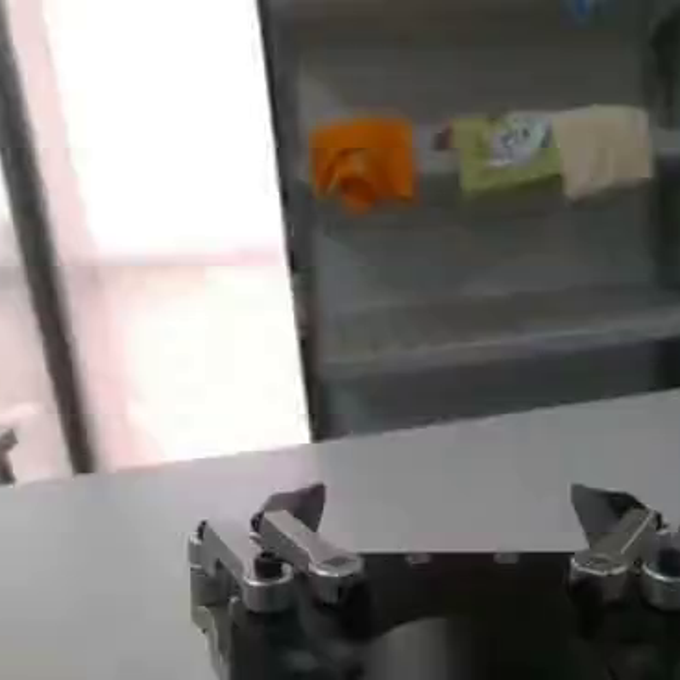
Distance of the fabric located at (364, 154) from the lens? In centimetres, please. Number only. 106.9
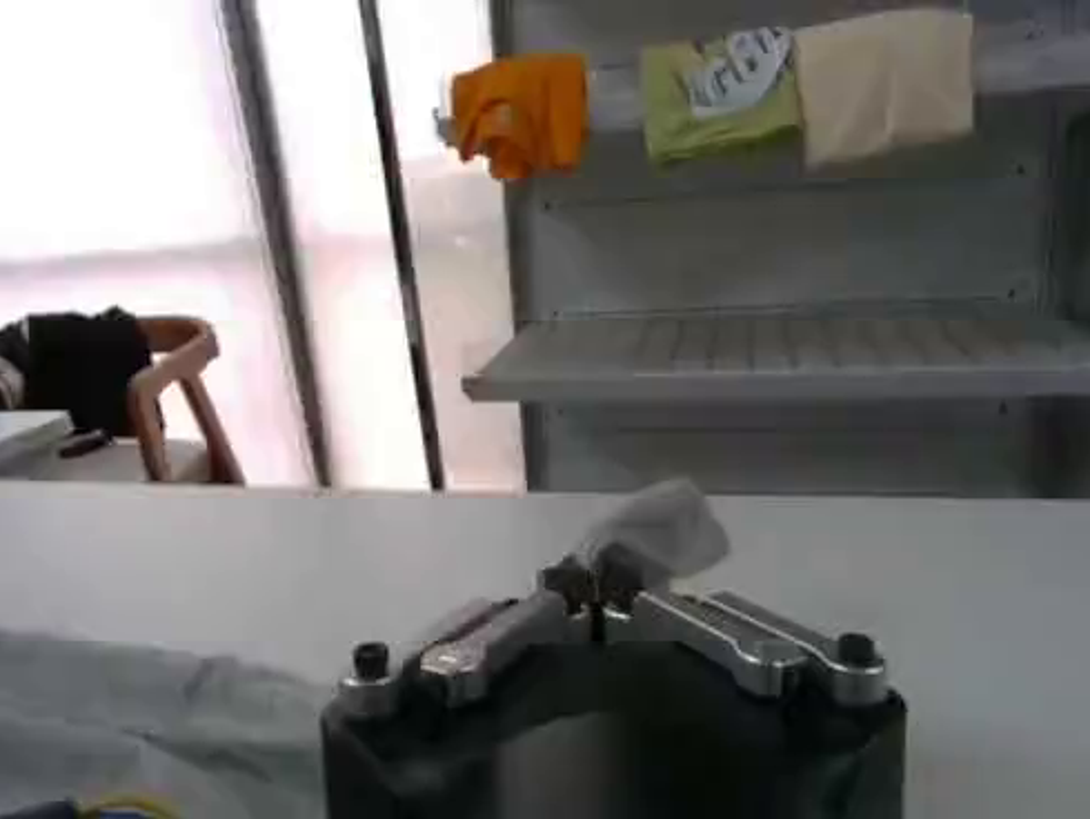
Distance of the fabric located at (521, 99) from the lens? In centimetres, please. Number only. 95.6
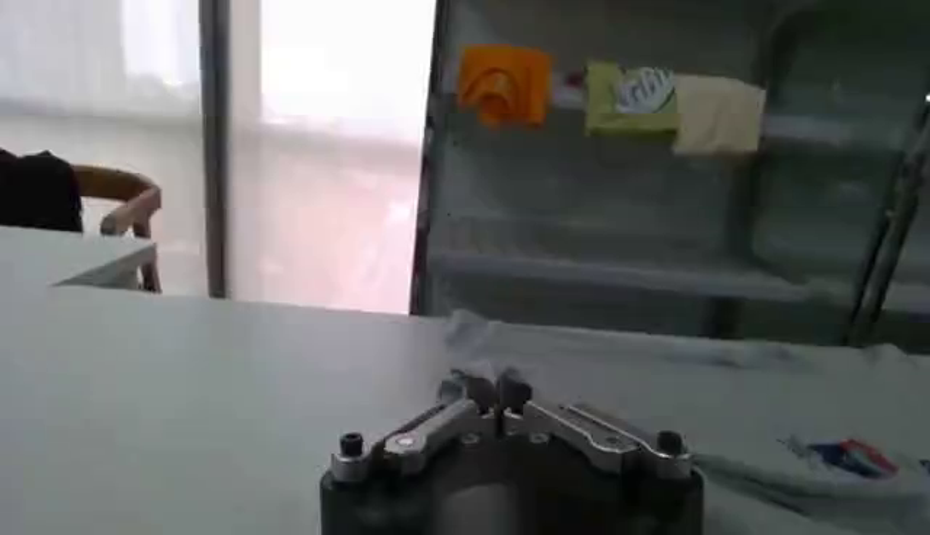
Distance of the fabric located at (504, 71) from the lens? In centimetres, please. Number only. 93.9
